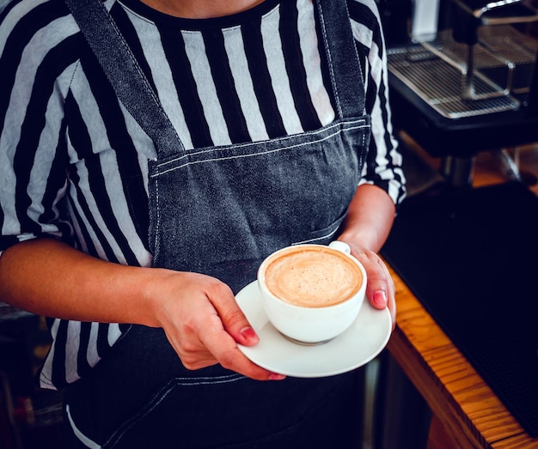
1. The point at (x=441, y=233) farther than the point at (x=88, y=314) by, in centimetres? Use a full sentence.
The depth gap between the point at (x=88, y=314) and the farther point at (x=441, y=233) is 29.0 centimeters.
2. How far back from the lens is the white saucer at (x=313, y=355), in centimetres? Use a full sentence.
The camera depth at the white saucer at (x=313, y=355) is 87.9 centimeters.
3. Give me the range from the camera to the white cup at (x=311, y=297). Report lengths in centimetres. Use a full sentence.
The distance between the lens and the white cup at (x=311, y=297) is 87.4 centimeters.
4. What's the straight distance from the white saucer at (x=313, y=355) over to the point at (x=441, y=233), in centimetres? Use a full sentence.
The direct distance between the white saucer at (x=313, y=355) and the point at (x=441, y=233) works out to 45.7 centimeters.
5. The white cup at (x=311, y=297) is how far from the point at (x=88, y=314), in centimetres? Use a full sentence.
The actual distance between the point at (x=88, y=314) and the white cup at (x=311, y=297) is close to 26.2 centimeters.
